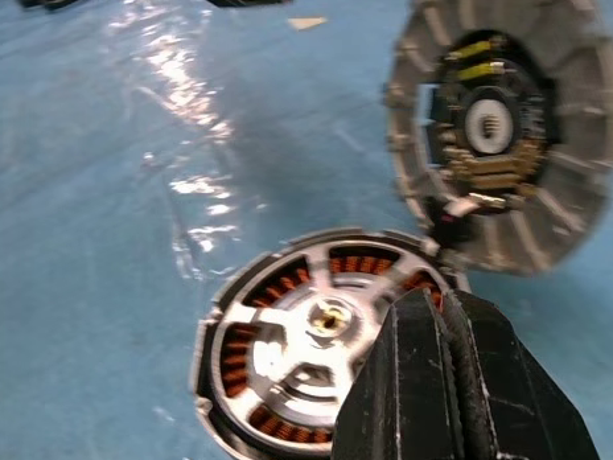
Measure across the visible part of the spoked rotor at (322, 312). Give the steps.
Actual size ≈ 9.2 cm
Opposite edges: (231, 455), (374, 232)
Apparent size = √((374 − 231)² + (455 − 232)²) = 265 px
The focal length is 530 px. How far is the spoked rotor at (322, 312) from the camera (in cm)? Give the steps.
Distance = focal length × actual size ÷ apparent size = 530 × 9.2 ÷ 265 = 18.4 cm
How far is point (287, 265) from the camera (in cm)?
19.5
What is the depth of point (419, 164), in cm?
18.6
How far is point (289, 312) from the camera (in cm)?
18.3
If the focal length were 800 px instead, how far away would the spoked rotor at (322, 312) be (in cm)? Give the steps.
Distance = focal length × actual size ÷ apparent size = 800 × 9.2 ÷ 265 = 27.8 cm
